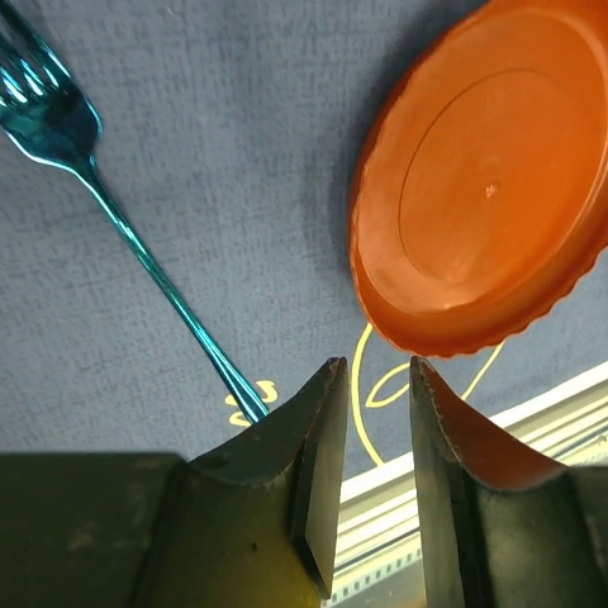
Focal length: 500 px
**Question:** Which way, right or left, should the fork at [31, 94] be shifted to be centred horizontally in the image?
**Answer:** Right.

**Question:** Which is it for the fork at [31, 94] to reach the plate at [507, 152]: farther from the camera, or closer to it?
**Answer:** Farther.

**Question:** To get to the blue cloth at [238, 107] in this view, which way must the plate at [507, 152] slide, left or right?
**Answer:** Left.

